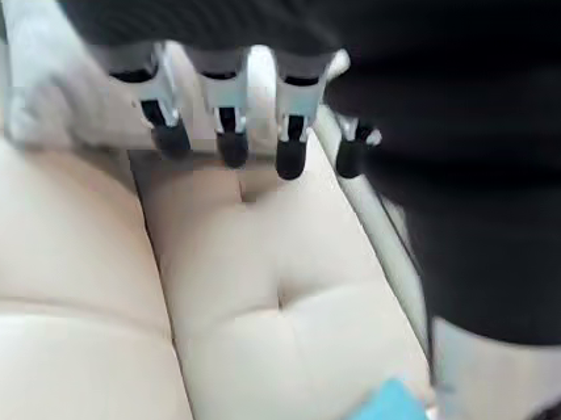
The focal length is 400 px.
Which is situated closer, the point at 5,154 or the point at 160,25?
the point at 160,25

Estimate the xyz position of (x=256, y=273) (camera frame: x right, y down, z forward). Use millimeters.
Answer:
(-35, 93, 574)

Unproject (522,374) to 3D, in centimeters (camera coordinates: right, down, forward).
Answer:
(3.8, 2.6, 6.0)

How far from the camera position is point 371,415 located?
446 millimetres

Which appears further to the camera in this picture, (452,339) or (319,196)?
(319,196)

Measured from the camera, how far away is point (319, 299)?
22.13 inches

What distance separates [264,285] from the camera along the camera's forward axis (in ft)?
1.858

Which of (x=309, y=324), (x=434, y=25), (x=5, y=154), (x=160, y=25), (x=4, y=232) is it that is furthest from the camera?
(x=309, y=324)

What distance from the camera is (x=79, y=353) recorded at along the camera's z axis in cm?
37.8

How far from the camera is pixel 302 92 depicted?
0.512 feet

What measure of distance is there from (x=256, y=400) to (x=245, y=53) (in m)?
0.458

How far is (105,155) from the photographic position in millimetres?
606

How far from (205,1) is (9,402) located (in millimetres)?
350

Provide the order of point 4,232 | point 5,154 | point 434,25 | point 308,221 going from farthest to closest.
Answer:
point 308,221 > point 5,154 > point 4,232 > point 434,25

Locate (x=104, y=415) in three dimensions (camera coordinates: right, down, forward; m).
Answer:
(-0.167, 0.195, 0.365)

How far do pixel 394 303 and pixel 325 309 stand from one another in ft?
0.374

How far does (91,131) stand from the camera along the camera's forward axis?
469 millimetres

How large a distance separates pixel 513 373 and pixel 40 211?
0.473 meters

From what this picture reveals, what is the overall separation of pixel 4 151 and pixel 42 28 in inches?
5.29

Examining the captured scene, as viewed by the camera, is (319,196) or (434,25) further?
(319,196)

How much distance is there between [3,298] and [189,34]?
357mm

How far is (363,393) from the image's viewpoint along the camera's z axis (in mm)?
499

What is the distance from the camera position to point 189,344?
20.38 inches
